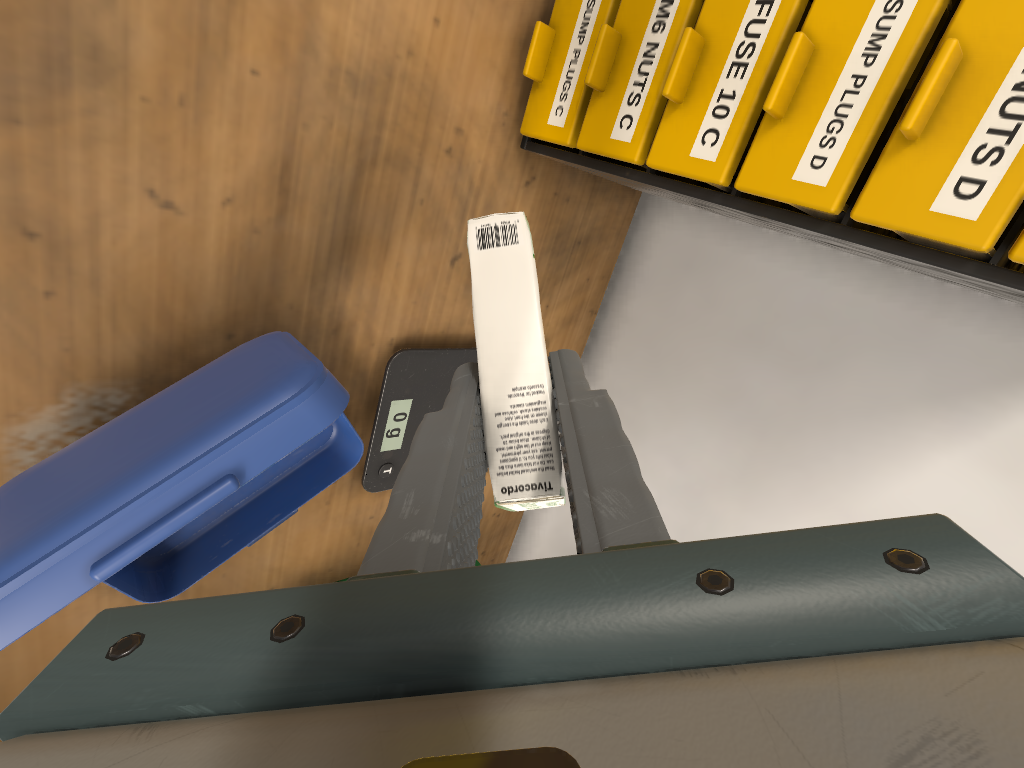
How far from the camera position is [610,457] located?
0.398ft

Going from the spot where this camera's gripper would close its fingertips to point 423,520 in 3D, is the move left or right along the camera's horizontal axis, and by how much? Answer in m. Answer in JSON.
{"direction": "left", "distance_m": 0.022}

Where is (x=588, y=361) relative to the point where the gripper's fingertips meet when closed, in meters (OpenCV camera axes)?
(0.105, -0.032, 0.523)

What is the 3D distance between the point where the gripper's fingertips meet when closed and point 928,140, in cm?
24.6

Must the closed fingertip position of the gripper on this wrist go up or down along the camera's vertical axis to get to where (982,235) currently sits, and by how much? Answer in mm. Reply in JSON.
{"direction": "up", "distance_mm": 71}

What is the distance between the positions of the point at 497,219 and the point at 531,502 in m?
0.101

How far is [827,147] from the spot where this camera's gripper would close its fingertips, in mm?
236

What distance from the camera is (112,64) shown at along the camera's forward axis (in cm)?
29.0

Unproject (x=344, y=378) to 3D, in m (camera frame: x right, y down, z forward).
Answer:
(-0.157, -0.005, 0.486)

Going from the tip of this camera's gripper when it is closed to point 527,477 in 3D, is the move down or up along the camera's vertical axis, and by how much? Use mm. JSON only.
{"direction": "down", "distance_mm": 29}

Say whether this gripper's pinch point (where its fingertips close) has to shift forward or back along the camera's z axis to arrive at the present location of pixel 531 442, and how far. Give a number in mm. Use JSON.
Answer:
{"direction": "back", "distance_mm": 42}

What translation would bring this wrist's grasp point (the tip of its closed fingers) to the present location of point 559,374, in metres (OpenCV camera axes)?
(0.013, -0.003, -0.030)

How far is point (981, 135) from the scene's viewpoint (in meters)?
0.247

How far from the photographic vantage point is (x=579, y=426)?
138 mm

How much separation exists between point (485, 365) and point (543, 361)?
0.064 feet

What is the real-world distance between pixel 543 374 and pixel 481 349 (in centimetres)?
2.3

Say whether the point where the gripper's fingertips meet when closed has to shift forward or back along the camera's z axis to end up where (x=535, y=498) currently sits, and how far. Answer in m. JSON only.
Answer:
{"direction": "back", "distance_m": 0.044}

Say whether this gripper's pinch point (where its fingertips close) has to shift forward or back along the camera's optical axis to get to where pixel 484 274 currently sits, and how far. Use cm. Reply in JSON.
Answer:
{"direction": "back", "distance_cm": 2.4}

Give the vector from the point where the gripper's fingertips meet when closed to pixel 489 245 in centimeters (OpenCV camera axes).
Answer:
(-1.1, -5.0, -2.2)

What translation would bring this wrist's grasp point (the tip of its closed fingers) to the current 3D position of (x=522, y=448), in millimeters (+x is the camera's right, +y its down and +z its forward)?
(0, 21, -42)
